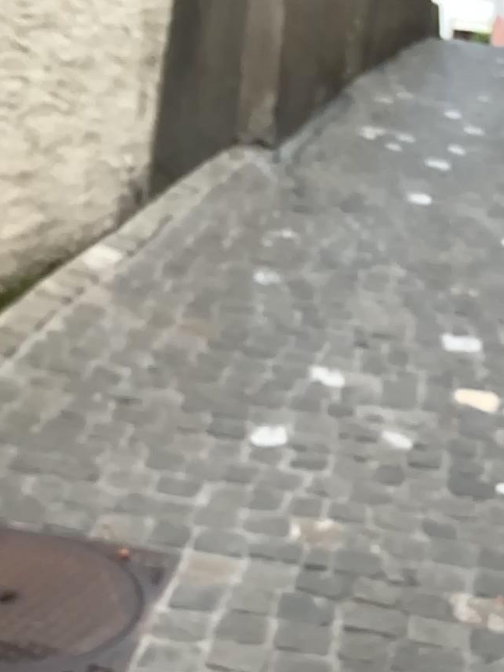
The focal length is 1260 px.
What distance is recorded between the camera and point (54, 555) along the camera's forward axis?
2411mm

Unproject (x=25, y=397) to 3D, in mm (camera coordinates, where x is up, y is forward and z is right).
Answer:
(-151, 3085, -542)

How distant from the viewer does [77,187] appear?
4.00 metres

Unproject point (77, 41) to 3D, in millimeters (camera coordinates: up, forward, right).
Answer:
(857, 3857, -504)

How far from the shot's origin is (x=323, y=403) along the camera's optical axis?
3.25 meters

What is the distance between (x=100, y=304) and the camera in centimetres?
372

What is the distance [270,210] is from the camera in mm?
4979

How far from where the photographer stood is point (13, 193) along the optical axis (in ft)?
11.4

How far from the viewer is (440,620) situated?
2303mm

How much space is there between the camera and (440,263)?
14.9 feet

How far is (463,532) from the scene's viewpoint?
2648 millimetres

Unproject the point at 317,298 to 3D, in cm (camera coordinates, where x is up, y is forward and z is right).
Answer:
(12, 401, 21)
